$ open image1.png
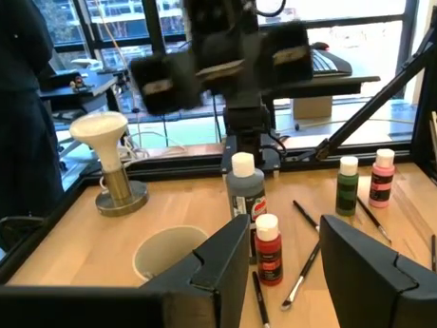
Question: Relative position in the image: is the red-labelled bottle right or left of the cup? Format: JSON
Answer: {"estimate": "right"}

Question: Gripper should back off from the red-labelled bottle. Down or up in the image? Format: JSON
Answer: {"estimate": "up"}

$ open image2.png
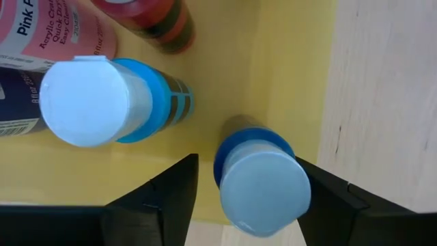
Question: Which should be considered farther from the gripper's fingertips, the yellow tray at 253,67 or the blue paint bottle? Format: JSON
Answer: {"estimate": "blue paint bottle"}

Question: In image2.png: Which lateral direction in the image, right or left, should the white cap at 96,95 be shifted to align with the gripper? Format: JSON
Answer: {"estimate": "right"}

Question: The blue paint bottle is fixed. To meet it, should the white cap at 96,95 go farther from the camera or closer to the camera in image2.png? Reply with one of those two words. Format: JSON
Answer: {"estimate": "farther"}

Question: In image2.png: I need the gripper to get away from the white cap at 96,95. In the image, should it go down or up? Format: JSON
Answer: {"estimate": "down"}

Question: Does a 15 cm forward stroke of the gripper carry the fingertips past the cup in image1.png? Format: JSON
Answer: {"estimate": false}

